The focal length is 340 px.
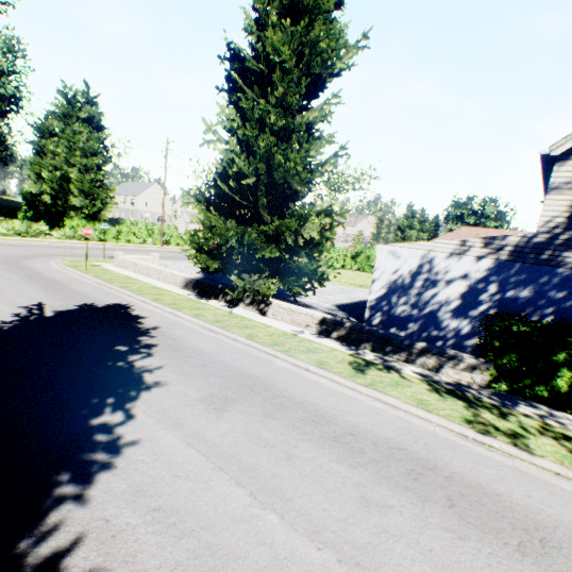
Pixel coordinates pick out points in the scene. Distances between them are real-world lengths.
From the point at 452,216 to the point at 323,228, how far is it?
54905 millimetres

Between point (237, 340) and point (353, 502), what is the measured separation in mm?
6605

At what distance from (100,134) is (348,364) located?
228 ft

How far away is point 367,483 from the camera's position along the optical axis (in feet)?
16.4

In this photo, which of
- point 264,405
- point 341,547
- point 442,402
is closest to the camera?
point 341,547

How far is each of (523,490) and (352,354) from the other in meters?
5.50

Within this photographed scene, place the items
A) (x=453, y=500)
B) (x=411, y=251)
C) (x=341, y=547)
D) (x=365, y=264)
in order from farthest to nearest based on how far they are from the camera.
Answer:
(x=365, y=264)
(x=411, y=251)
(x=453, y=500)
(x=341, y=547)

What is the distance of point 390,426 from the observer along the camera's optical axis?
6.79 m

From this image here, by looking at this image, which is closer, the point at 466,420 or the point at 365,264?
the point at 466,420

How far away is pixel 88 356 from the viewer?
308 inches

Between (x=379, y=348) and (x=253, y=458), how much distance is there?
6845mm

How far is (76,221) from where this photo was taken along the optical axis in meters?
39.9

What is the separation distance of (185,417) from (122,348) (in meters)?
3.71

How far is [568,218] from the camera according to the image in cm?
1109

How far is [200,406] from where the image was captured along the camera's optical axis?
6391 millimetres

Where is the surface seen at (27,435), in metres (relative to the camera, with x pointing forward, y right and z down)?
(4.82, -3.94, 2.27)

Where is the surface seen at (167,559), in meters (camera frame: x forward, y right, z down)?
(3.33, -1.24, 2.87)

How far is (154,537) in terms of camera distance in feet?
11.7

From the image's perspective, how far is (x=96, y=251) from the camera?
90.5 ft

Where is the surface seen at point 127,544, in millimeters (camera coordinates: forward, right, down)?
(3410, -1715, 2796)

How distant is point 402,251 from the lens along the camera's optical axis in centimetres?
1403

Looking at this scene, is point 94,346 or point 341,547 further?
point 94,346

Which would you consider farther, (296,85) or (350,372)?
(296,85)
